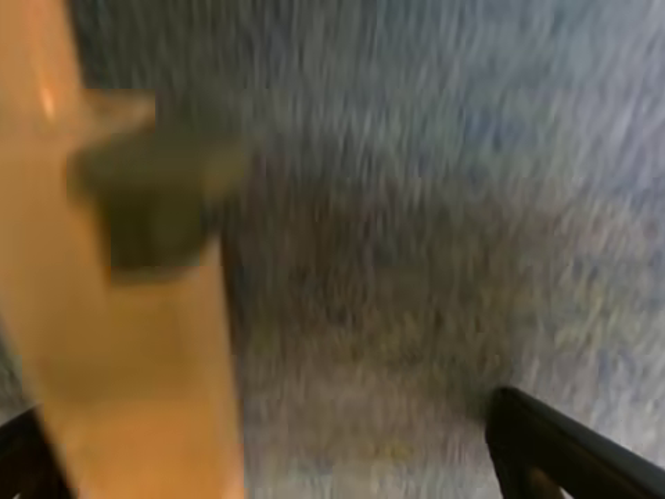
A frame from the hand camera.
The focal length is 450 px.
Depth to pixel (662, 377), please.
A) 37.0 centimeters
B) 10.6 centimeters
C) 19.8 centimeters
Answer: B)
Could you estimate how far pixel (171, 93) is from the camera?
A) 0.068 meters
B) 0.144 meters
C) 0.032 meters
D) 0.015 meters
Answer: A)
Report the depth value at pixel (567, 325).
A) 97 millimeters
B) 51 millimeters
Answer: A)
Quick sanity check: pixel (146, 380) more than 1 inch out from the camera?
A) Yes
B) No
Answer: A)
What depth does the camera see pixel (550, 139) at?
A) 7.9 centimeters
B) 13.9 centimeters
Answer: A)
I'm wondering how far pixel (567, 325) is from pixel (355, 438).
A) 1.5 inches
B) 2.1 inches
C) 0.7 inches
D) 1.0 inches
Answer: B)
